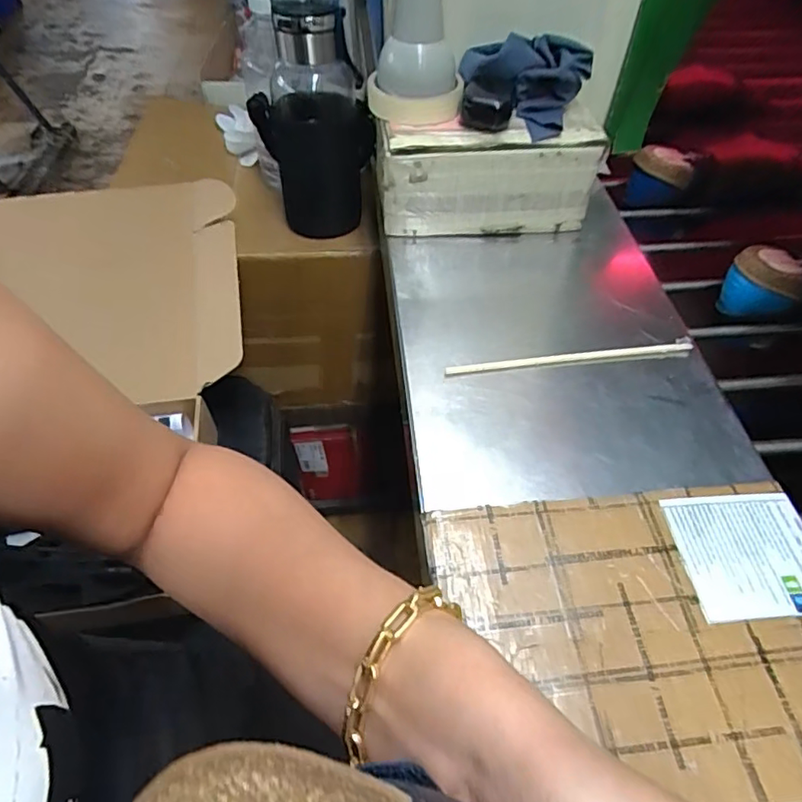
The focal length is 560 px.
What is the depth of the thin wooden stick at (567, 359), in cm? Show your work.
Edge pixels: (444, 371), (692, 348)
True size ≈ 19.4 cm
Apparent size = √((692 − 444)² + (371 − 348)²) = 249 px
Depth = focal length × true size / apparent size = 560 × 19.4 / 249 = 43.6 cm
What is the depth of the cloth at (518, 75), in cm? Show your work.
Edge pixels: (458, 70), (592, 70)
True size ≈ 11.8 cm
Apparent size = 592 − 458 = 134 px
Depth = focal length × true size / apparent size = 560 × 11.8 / 134 = 49.3 cm
